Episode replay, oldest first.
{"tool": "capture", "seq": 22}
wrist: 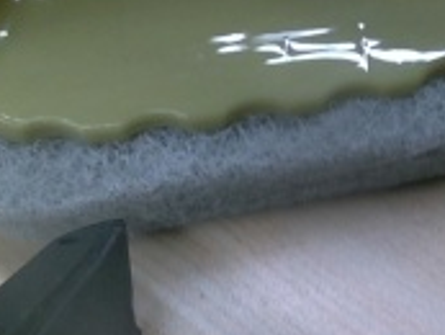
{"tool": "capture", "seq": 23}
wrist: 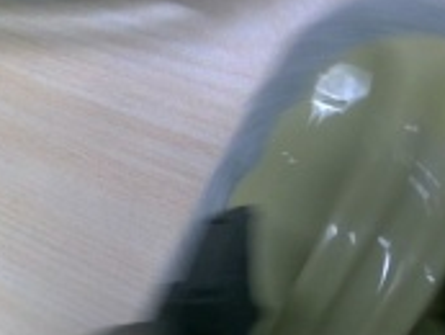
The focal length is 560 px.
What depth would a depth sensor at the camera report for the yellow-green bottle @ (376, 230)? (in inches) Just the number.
3.6

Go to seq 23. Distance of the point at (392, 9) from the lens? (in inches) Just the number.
5.6

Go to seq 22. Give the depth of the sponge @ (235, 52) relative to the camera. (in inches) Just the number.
4.2

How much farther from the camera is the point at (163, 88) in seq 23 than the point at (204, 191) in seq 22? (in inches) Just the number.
2.2

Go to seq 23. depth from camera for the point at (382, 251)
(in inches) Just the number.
3.5

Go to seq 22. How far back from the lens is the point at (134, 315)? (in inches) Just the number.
4.2

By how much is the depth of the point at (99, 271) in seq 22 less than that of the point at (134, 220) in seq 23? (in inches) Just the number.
3.3

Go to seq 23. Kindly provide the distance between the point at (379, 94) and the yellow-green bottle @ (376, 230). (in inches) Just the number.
1.0

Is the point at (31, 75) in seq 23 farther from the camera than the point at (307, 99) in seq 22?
yes

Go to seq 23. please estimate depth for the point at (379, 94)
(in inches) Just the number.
3.8

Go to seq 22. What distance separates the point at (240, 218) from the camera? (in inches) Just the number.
4.5

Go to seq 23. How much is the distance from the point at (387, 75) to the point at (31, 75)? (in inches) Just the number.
4.3

